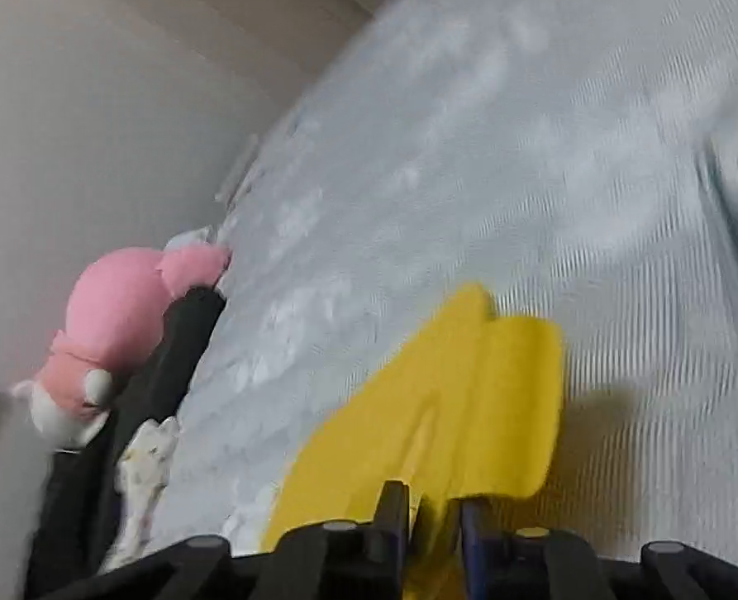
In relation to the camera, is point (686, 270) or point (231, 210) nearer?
point (686, 270)

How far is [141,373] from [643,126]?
0.775m

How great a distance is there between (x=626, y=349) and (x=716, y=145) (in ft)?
0.322

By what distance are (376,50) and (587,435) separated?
0.963 metres

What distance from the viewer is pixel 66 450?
98.6 centimetres

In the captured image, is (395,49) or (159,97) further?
(159,97)

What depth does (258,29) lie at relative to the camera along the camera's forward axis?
1785 mm

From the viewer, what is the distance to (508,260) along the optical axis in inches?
12.28

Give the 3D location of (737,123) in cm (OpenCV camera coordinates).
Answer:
(15.2, -7.8, 21.7)

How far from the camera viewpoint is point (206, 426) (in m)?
0.631

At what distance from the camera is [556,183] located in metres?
0.313

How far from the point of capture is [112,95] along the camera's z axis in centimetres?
144.1

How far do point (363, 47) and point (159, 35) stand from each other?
740mm

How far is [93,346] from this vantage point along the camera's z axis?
0.975 meters

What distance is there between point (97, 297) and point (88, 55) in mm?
833

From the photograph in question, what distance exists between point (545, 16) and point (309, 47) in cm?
156.4

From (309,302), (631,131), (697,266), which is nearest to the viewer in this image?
(697,266)

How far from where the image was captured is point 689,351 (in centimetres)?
18.5

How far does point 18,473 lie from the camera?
3.438ft

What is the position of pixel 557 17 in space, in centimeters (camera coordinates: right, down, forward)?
(14.5, -23.2, 44.4)

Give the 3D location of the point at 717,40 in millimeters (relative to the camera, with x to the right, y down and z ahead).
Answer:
(171, -136, 255)

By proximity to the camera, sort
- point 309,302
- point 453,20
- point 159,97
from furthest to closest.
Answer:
point 159,97, point 453,20, point 309,302

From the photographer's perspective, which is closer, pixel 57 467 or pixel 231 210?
pixel 57 467
